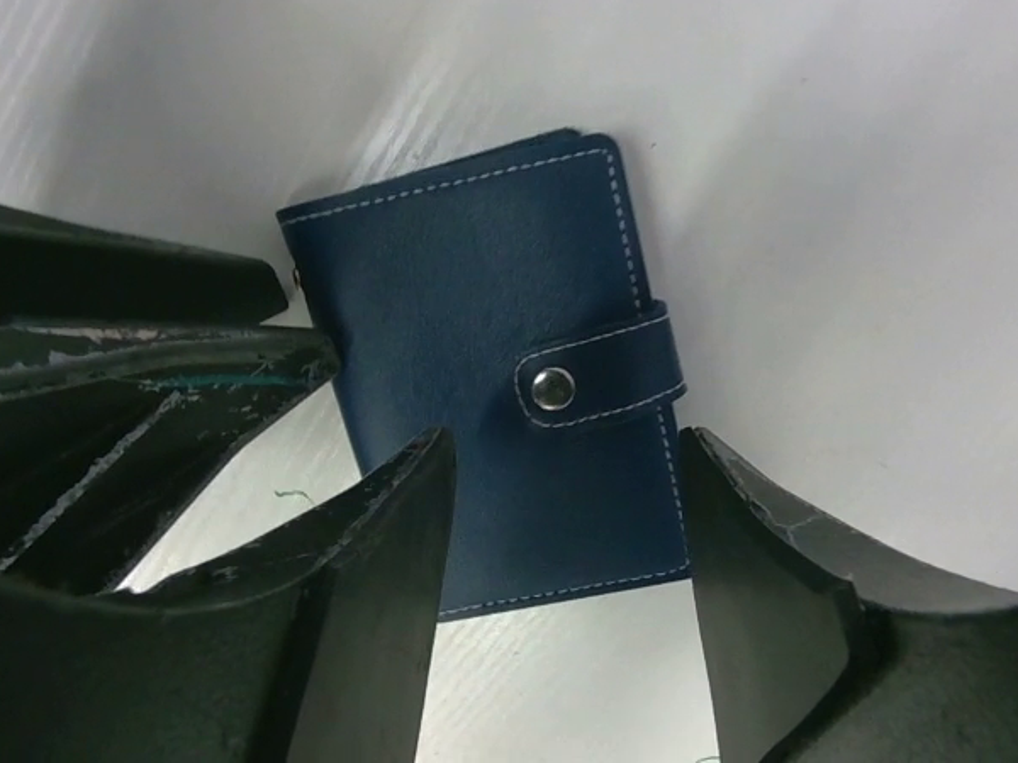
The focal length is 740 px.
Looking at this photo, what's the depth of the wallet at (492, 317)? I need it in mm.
Approx. 167 mm.

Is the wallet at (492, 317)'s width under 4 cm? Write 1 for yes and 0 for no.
0

